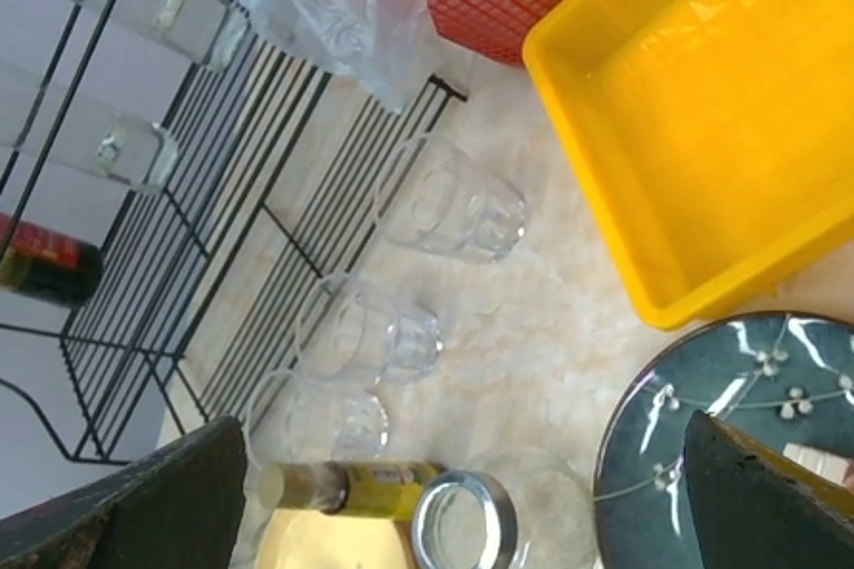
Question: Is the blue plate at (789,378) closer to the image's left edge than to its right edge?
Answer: no

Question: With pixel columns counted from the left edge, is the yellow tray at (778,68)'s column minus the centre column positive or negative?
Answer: positive

